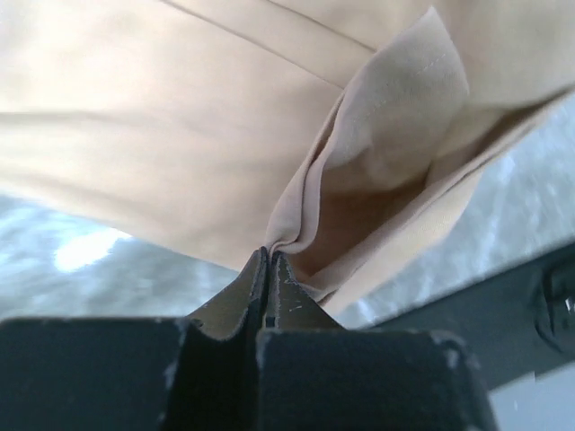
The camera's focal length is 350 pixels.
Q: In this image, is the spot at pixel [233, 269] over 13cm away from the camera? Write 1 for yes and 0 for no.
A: 1
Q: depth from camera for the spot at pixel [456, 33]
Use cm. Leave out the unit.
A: 17
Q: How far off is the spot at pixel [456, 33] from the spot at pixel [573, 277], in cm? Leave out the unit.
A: 23
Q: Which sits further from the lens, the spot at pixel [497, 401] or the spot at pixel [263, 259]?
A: spot at pixel [497, 401]
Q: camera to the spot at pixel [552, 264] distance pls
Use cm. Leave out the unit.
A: 28
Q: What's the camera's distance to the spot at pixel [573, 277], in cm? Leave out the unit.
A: 28
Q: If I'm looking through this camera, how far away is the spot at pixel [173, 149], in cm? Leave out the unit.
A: 20
